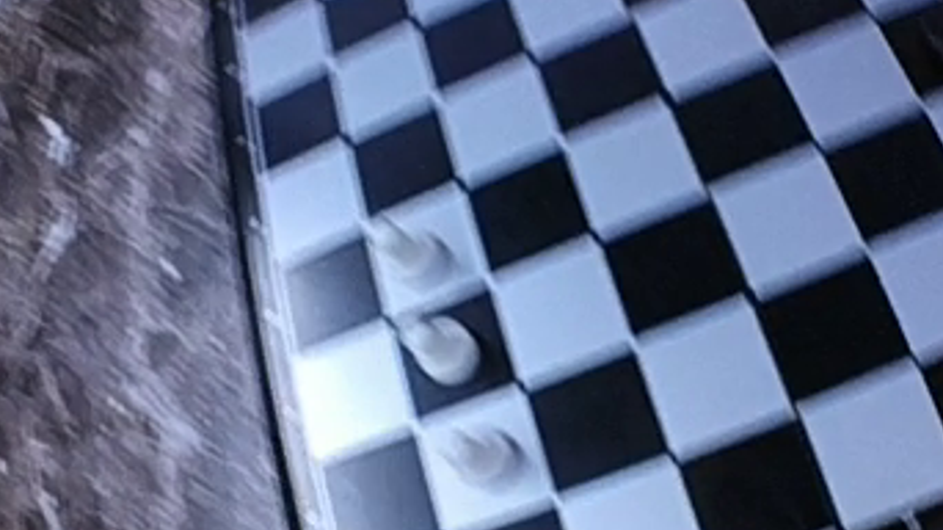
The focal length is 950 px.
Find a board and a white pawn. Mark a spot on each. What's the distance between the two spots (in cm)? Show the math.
Board: pixel (778, 296), depth ≈ 23.5 cm
White pawn: pixel (442, 340), depth ≈ 24.9 cm
Gap across the image ≈ 8.7 cm
Depth gap = 24.9 - 23.5 = 1.4 cm
Straight-line distance = sqrt(gap across the image^2 + depth gap^2) = sqrt(8.7^2 + 1.4^2) = 8.8 cm
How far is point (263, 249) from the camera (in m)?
0.28
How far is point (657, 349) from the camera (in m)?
0.24
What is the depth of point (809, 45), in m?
0.26
